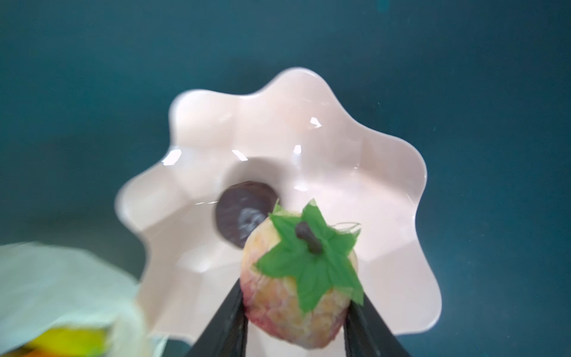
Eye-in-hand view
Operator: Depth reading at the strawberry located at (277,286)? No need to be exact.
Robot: 66 mm
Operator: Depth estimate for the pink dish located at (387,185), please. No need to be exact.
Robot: 163 mm
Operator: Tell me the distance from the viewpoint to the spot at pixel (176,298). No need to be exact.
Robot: 188 mm
